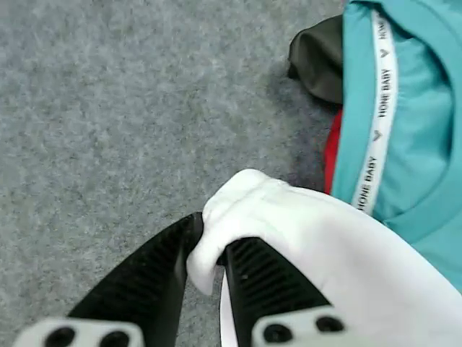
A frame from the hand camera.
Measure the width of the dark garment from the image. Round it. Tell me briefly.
roughly 3 centimetres

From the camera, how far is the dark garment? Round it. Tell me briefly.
I'd say 20 centimetres.

